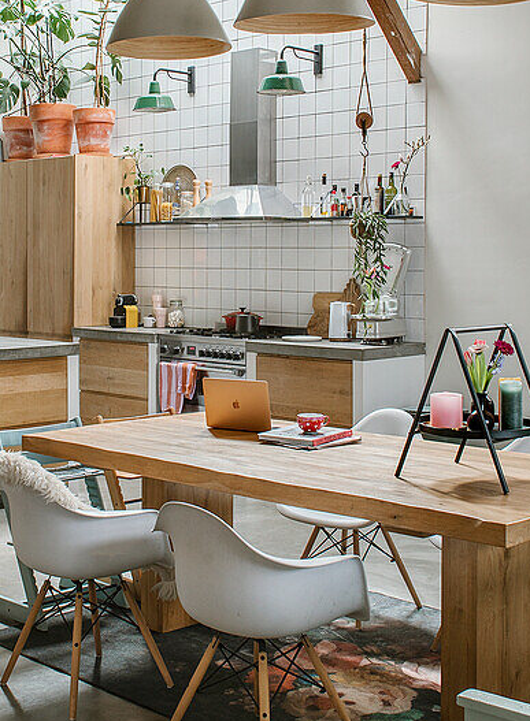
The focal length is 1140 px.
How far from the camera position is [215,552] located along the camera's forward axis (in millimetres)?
2861

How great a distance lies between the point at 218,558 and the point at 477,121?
151 inches

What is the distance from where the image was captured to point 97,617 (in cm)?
377

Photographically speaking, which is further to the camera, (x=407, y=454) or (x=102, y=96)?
(x=102, y=96)

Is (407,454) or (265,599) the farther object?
(407,454)

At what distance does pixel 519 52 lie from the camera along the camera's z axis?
5.85 meters

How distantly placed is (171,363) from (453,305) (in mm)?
1812

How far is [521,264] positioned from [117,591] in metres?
2.80

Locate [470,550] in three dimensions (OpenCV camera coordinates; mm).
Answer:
(543, 505, 3069)

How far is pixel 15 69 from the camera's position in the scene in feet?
25.7

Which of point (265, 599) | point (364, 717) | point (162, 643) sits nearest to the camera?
point (265, 599)

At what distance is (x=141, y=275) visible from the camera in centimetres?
793

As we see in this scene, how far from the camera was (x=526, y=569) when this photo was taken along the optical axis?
10.4 ft

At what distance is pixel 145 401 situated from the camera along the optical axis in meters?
7.17

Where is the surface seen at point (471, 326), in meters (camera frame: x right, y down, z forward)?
(1.13, -0.19, 6.33)

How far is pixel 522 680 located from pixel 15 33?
6.23 meters

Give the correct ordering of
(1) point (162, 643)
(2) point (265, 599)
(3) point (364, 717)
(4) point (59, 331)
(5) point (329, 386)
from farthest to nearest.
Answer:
(4) point (59, 331), (5) point (329, 386), (1) point (162, 643), (3) point (364, 717), (2) point (265, 599)

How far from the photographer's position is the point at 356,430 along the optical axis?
440 centimetres

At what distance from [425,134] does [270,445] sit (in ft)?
9.89

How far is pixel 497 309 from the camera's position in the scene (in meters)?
6.04

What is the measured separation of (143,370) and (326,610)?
4.29m

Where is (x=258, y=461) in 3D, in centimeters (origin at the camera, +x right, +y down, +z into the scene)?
(-2, 31, 349)
